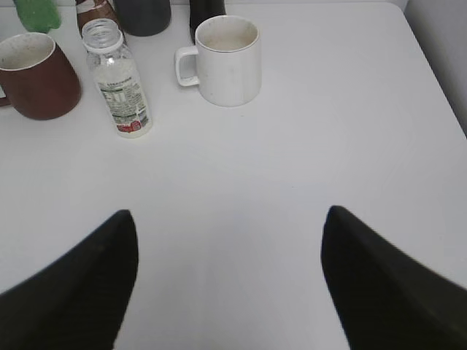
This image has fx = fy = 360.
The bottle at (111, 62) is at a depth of 0.370 meters.
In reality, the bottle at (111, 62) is 0.045 meters wide.
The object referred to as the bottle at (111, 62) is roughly 0.140 meters long.
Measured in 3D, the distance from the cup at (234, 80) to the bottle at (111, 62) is 0.150 meters.
